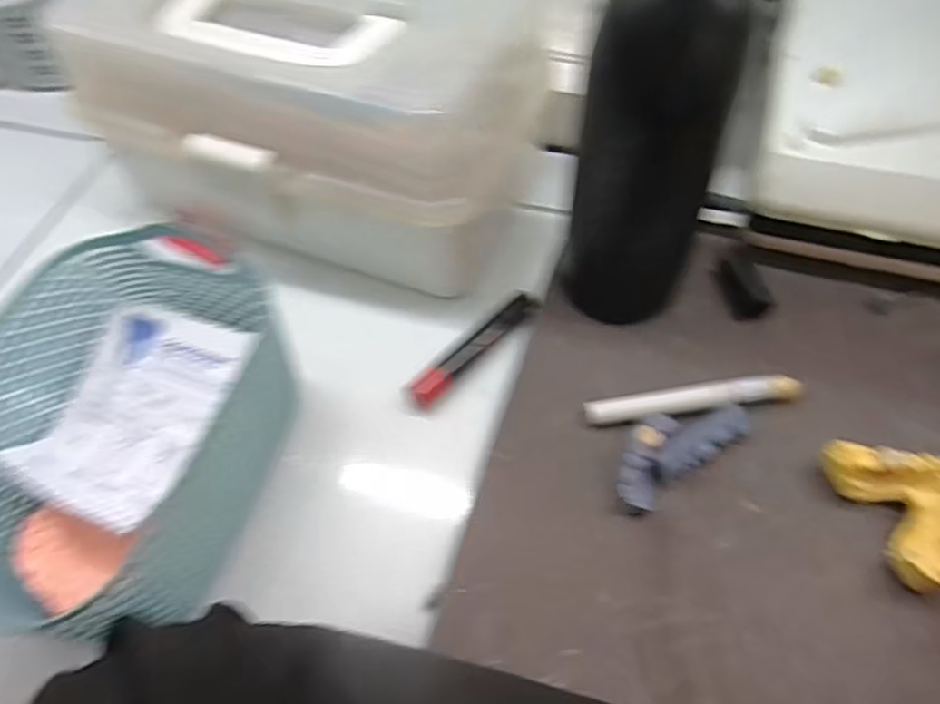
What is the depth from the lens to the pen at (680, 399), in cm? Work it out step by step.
Edges: (584, 414), (801, 382)
Actual size across the view ≈ 11.1 cm
Apparent size = √((801 - 584)² + (414 - 382)²) = 219 px
Focal length ≈ 640 px
Depth = focal length × actual size / apparent size = 640 × 11.1 / 219 = 32.4 cm
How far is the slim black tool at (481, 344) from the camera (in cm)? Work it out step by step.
Edges: (412, 404), (530, 295)
Actual size across the view ≈ 8.7 cm
Apparent size = √((530 - 412)² + (404 - 295)²) = 161 px
Depth = focal length × actual size / apparent size = 640 × 8.7 / 161 = 34.6 cm
